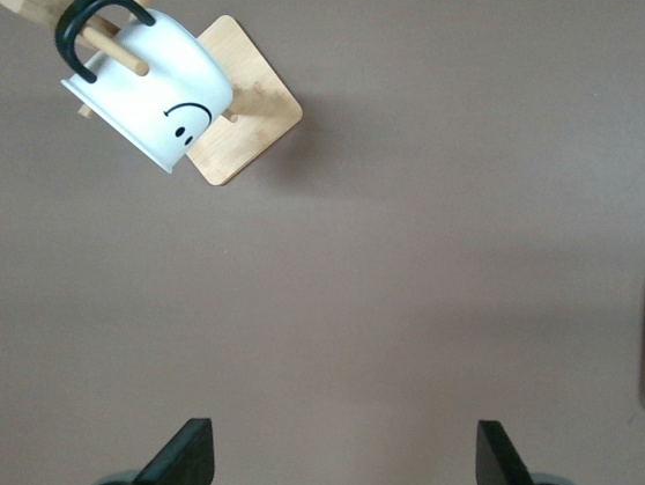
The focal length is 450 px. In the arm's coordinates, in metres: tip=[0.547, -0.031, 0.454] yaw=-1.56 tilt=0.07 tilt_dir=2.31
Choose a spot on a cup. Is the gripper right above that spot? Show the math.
Cup: at (163, 108)
Where the gripper would land: (385, 273)
Error right in the image: about -0.151 m
Error up in the image: about 0.163 m
Image right, in the arm's axes = (cos(yaw), sin(yaw)) = (cos(-1.56), sin(-1.56)) = (0.011, -1.000)
Image up, in the arm's axes = (-sin(yaw), cos(yaw)) = (1.000, 0.011)
Move = error right * image right + error up * image up = -0.151 * (0.011, -1.000) + 0.163 * (1.000, 0.011) = (0.161, 0.153) m
Goal = tip + move = (0.547, -0.031) + (0.161, 0.153) = (0.708, 0.122) m
Length of the move = sqrt(0.161^2 + 0.153^2) = 0.222 m
Lined up (within 0.02 m)? 0.222 >= 0.02, so no
